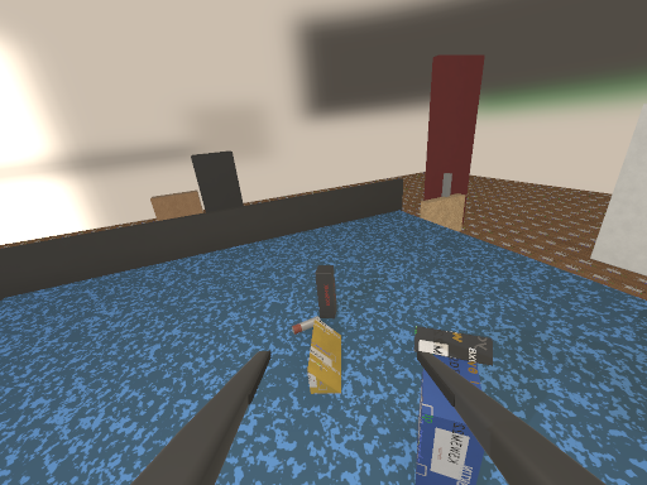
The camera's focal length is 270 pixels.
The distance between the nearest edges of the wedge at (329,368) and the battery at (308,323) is 19 mm.
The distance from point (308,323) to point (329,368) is 103 mm.
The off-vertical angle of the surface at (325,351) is 44 deg.
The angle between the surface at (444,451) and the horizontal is 90 deg.
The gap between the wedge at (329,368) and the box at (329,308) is 41 mm.
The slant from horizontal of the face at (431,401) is 0 deg.
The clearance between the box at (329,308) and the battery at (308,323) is 8 mm.
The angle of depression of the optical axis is 23 deg.
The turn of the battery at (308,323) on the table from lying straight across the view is 28 deg.
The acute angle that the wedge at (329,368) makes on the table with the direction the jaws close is 87 deg.
